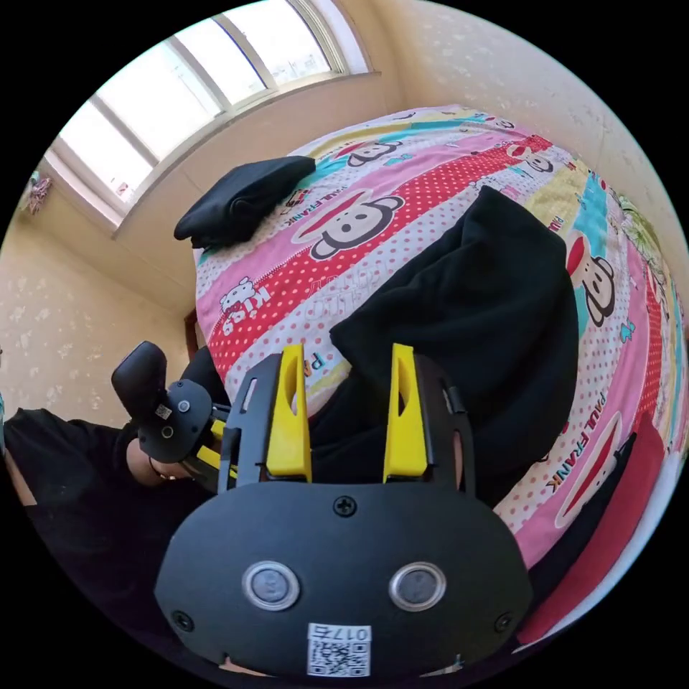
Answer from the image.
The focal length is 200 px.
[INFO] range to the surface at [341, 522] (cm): 4.1
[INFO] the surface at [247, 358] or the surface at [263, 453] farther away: surface at [247, 358]
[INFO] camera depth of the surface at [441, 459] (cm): 6.0
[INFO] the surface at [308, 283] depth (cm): 31.3
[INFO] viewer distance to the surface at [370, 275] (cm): 29.0
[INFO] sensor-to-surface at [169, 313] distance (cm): 122.5
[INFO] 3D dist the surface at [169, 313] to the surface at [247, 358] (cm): 159.1
